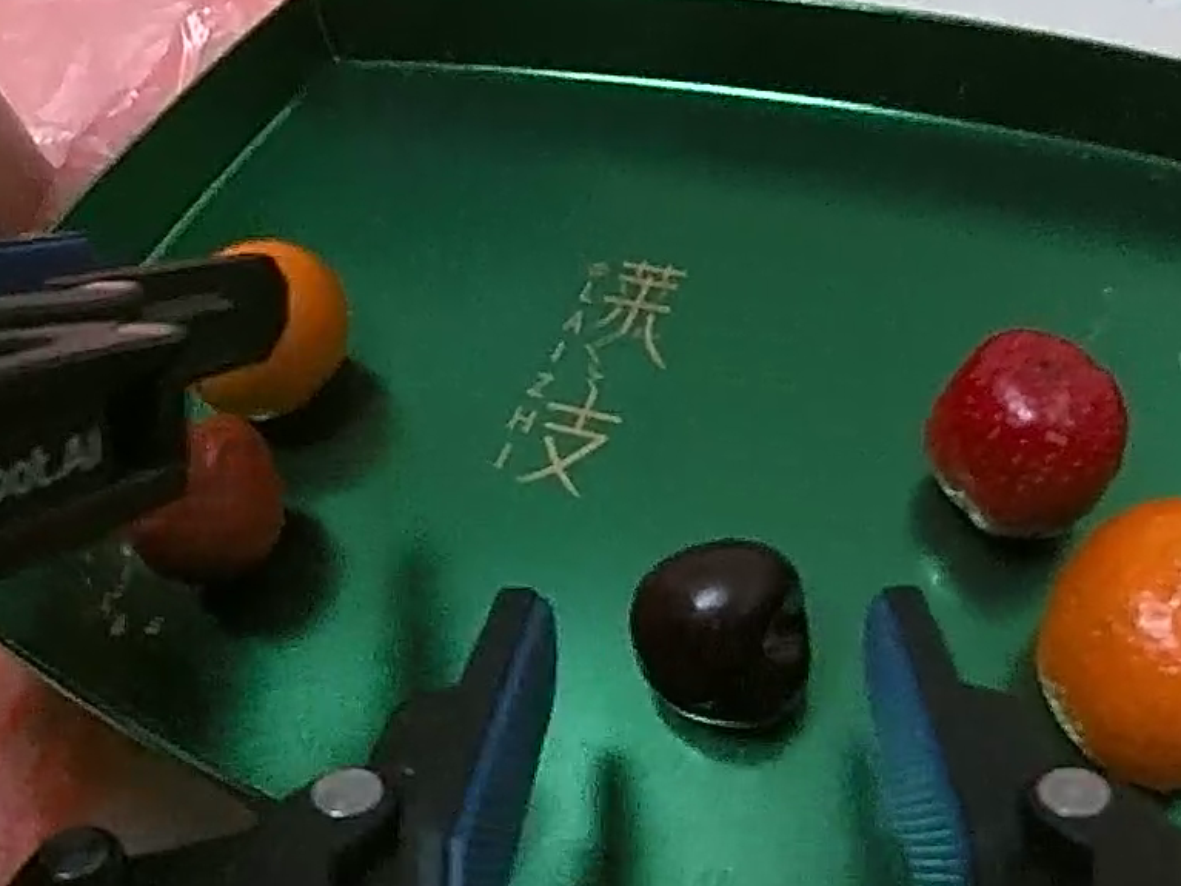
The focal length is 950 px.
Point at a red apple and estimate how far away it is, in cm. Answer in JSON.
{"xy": [1029, 421], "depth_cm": 14.3}
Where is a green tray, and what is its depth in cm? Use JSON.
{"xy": [781, 213], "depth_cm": 22.3}
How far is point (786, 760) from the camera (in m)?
0.14
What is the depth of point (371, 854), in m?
0.07
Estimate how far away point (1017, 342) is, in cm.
15.2
